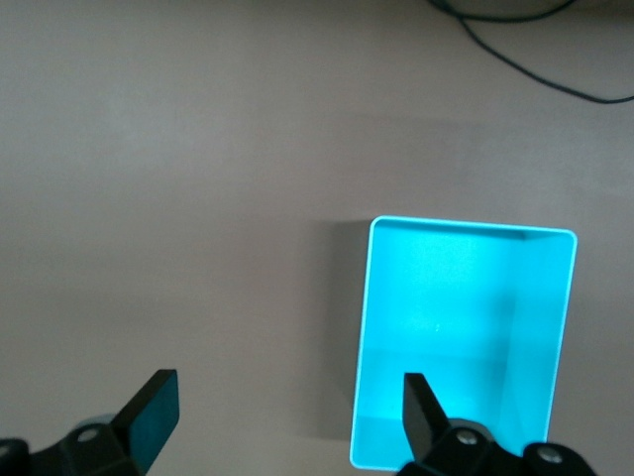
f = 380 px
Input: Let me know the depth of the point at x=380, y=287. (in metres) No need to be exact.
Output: Roughly 0.52 metres.
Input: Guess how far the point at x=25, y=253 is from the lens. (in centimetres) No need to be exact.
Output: Roughly 54 centimetres.
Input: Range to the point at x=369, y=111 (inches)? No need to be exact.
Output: Roughly 20 inches.
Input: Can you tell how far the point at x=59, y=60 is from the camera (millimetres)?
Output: Roughly 507 millimetres.
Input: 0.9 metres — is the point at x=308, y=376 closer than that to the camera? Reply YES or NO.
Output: YES.
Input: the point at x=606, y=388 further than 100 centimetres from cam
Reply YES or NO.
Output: NO.
